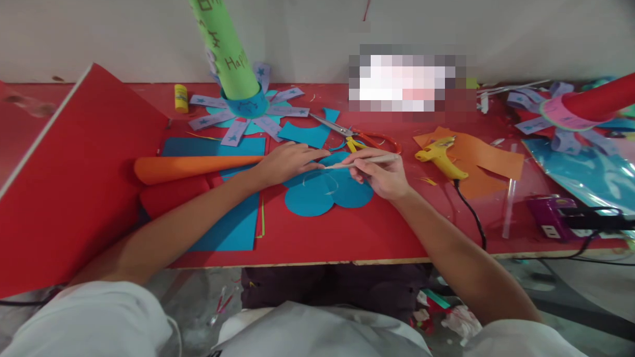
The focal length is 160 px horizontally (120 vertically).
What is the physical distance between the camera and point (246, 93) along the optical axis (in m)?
0.323

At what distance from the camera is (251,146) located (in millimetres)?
354

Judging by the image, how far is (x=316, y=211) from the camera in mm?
304

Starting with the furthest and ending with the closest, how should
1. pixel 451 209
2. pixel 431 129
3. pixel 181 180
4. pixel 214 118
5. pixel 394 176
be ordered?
pixel 431 129
pixel 214 118
pixel 451 209
pixel 181 180
pixel 394 176

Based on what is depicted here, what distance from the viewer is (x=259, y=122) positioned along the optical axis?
38.1 centimetres

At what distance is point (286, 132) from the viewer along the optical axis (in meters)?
0.370

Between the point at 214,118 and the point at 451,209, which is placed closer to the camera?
the point at 451,209

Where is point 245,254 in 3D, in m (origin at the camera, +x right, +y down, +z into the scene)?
(-0.123, 0.172, 0.270)

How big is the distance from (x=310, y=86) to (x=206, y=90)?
0.903ft

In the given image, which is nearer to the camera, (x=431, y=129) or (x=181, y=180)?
(x=181, y=180)

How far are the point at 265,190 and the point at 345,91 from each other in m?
0.399

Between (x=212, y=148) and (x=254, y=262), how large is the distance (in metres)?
0.310

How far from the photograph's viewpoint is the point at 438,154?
1.199ft

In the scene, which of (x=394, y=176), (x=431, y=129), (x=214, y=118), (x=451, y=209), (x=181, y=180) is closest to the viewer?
(x=394, y=176)

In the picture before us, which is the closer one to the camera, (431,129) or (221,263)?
(221,263)

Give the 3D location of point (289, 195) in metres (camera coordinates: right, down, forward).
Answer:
(-0.054, 0.044, 0.315)

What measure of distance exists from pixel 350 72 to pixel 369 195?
0.418m

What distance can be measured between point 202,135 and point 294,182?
0.834 ft

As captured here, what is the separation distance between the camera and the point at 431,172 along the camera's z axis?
1.218 feet

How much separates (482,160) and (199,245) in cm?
61.1

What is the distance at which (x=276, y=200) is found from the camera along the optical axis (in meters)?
0.312

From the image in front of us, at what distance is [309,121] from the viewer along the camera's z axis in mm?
393

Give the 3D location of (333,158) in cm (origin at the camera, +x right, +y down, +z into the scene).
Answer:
(3.3, -5.7, 36.1)
